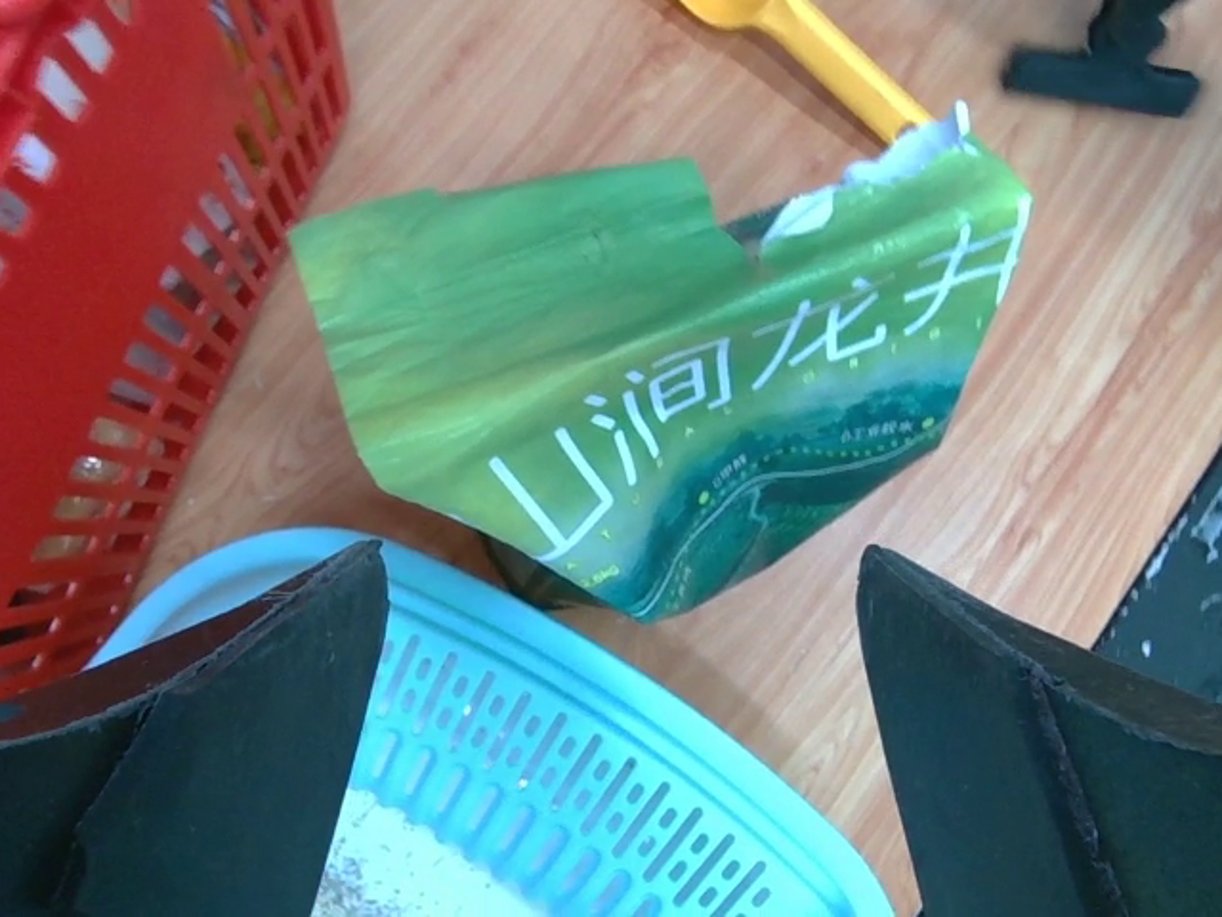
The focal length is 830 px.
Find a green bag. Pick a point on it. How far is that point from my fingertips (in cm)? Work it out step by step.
Where the fingertips would meet: at (620, 563), depth ≈ 14.9 cm
Green bag: at (644, 383), depth ≈ 22.4 cm
Ahead = object depth - fingertip depth = 22.4 - 14.9 = 7.5 cm
Right of the fingertips ≈ 0.6 cm
Down from the fingertips ≈ -4.0 cm
Straight-line distance = sqrt(ahead^2 + right^2 + down^2) = sqrt(7.5^2 + 0.6^2 + (-4.0)^2) = 8.5 cm
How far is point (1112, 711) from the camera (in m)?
0.08
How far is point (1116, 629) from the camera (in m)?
0.42
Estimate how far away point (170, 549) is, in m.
0.39
